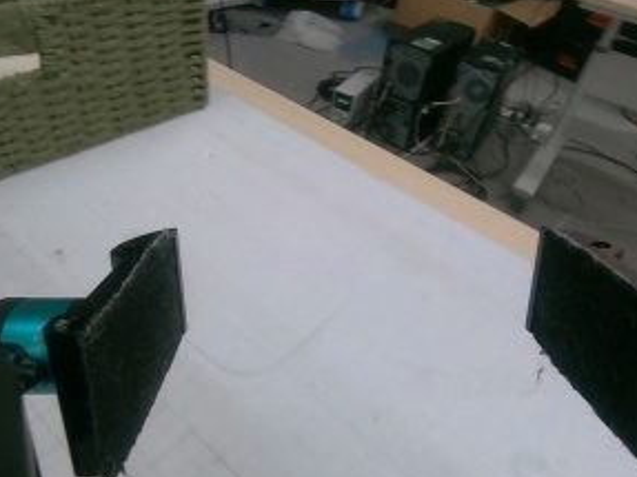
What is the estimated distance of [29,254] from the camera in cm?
31.0

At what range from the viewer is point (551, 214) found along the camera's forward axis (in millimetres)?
1595

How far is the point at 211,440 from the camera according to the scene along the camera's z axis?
23.9cm

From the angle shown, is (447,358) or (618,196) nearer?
(447,358)

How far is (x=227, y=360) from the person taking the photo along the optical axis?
0.898 feet

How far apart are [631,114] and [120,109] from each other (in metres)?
2.469

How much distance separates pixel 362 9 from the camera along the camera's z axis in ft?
9.510

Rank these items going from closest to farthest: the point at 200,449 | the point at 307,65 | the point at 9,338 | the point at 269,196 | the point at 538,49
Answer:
the point at 9,338 → the point at 200,449 → the point at 269,196 → the point at 307,65 → the point at 538,49

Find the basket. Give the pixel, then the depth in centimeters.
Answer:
(3, 107), 33.6 centimeters

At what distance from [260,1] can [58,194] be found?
107.22 inches

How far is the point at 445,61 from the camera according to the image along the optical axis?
1606mm

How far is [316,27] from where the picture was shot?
251.5 cm

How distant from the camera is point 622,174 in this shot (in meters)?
1.855

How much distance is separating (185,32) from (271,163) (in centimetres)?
14.0

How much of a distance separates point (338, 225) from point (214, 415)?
0.179 metres

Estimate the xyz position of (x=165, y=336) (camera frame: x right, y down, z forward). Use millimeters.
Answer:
(-29, 19, 91)

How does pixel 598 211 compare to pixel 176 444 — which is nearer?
pixel 176 444

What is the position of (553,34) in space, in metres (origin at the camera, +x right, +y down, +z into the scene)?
(1.198, -1.041, 2.476)
